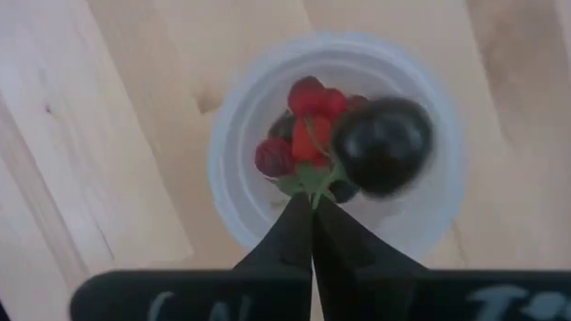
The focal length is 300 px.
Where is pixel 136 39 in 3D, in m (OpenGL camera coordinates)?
(-0.104, 0.084, -0.209)

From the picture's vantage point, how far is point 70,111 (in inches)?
8.74

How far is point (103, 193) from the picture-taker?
0.753 feet

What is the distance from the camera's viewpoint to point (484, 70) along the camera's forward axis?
0.19 meters

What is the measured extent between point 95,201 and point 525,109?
30.9cm

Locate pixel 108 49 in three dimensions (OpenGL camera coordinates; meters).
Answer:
(-0.126, 0.079, -0.212)

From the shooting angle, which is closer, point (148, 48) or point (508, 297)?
point (508, 297)

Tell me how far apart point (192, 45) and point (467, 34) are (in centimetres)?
17.8

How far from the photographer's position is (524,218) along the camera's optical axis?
202 mm

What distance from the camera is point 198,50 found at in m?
0.20

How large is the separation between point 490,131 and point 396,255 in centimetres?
17.7

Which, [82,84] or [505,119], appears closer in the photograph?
[505,119]

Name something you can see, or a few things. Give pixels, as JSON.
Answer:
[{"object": "tupperware tub", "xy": [395, 220]}]

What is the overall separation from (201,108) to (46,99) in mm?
119

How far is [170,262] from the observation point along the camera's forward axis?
9.19 inches

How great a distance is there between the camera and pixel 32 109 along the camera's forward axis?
225 mm

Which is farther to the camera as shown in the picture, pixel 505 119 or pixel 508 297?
pixel 505 119

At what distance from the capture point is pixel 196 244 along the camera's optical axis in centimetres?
22.9
